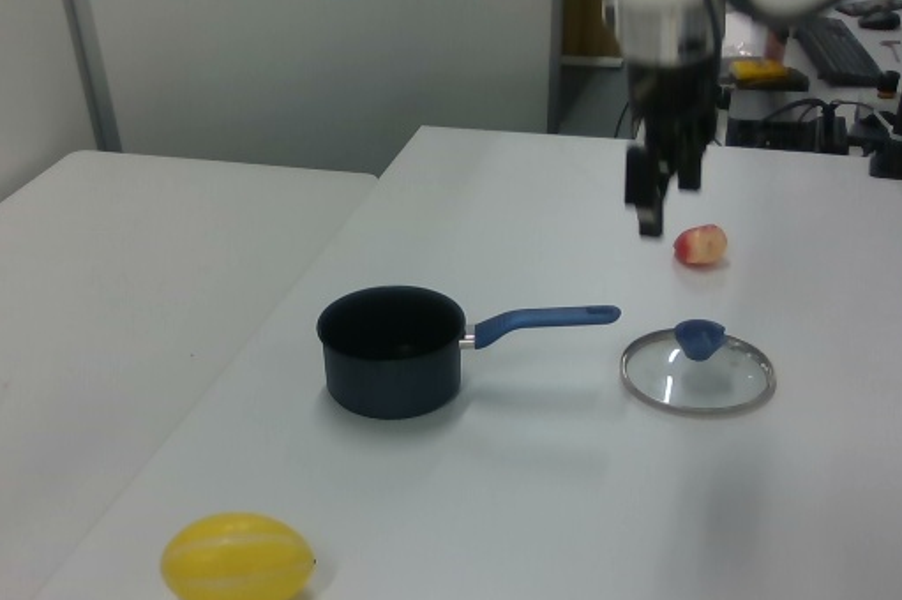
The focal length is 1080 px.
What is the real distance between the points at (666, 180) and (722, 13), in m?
0.146
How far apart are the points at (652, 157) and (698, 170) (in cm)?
13.2
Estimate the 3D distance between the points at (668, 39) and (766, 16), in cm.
10.4
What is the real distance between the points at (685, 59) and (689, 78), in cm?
2.5
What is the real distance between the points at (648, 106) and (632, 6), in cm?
9.0
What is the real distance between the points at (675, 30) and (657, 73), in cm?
5.2
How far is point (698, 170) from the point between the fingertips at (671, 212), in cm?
5.0
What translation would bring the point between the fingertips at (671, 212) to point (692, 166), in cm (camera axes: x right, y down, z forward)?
2.2, -4.6, 0.6
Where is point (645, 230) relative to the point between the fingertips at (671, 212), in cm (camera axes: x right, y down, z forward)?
-3.5, 2.3, -3.7
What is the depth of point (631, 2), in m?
0.888
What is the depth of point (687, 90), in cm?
92.1
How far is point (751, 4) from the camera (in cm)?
78.5
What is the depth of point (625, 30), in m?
0.911
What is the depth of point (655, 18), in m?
0.881
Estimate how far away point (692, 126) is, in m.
0.976
